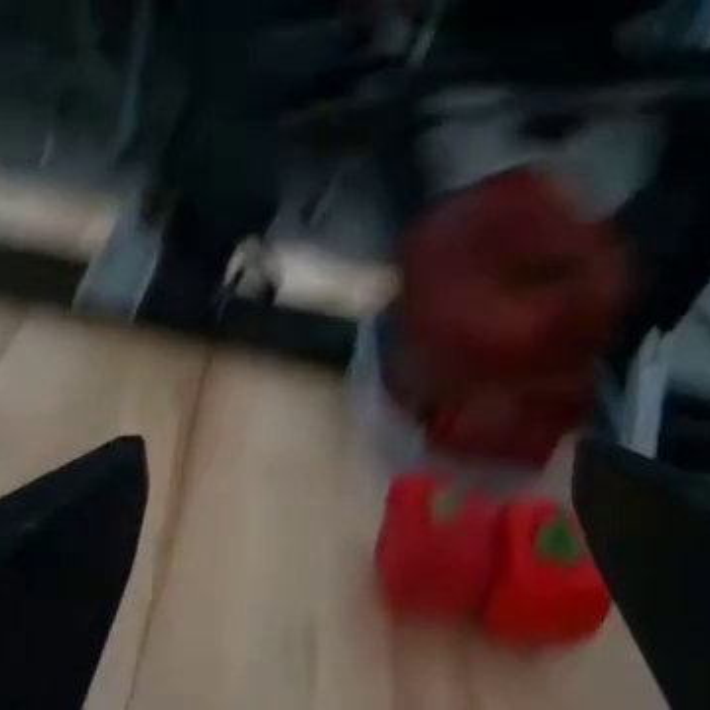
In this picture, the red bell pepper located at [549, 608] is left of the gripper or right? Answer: right
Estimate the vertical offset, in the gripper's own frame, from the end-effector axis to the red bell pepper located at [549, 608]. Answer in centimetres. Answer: 18.3 centimetres down
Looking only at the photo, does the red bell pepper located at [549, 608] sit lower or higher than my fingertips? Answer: lower
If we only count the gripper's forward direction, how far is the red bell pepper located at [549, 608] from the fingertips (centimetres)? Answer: 17.7 centimetres
